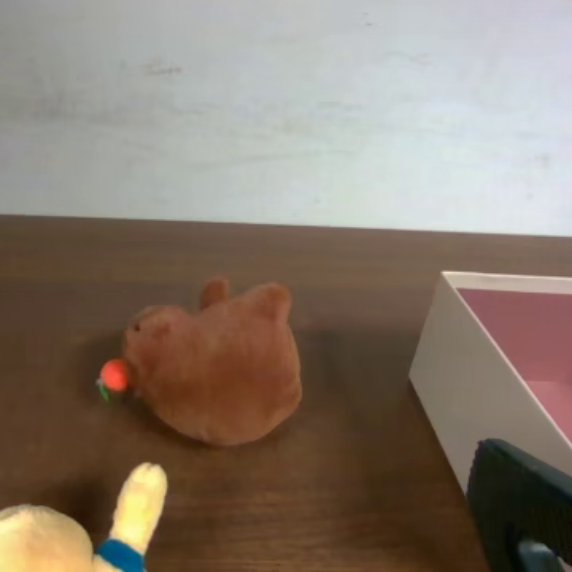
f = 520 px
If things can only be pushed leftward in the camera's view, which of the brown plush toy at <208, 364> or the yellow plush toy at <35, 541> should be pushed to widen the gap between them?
the yellow plush toy

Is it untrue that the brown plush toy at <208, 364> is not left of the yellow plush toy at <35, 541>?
no

